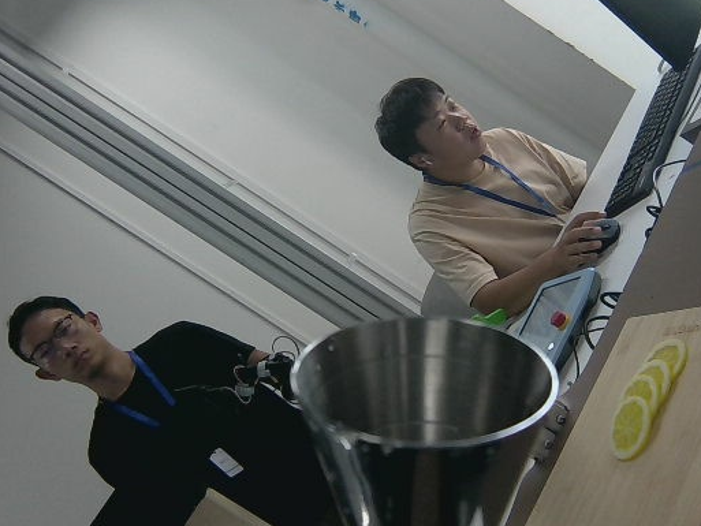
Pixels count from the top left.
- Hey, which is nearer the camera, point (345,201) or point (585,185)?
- point (585,185)
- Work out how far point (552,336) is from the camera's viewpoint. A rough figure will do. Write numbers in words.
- one hundred twelve centimetres
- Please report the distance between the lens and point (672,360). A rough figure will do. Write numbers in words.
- fifty-seven centimetres
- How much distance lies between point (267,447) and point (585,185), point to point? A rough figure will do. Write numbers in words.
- one hundred four centimetres
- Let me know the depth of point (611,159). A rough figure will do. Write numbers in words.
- one hundred fifty-two centimetres
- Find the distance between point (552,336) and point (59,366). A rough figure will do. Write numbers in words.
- one hundred twenty-two centimetres
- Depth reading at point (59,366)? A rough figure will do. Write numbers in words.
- one hundred sixty-five centimetres
